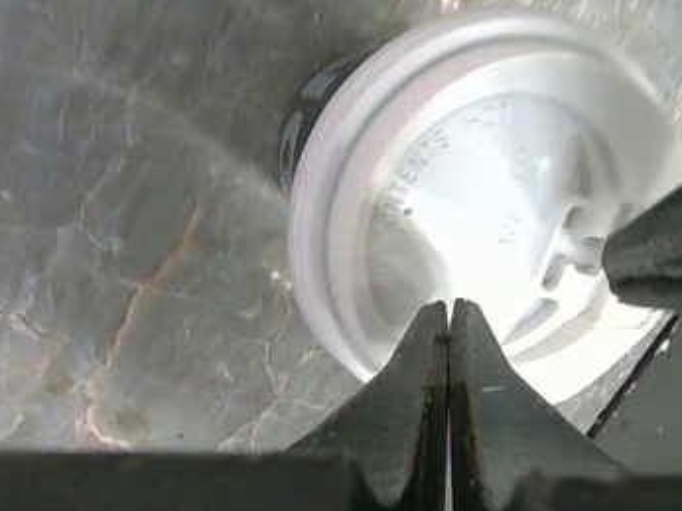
> From the camera, how far is the spot at pixel (58,263)? [m] Number only.
0.238
> Say whether the spot at pixel (385,196) sits closer to the lens than the spot at pixel (501,395) does. Write 1 for yes and 0 for no.
0
> Compute the depth difference, the spot at pixel (180,208) minus the spot at pixel (529,206). [m] Number only.
0.091
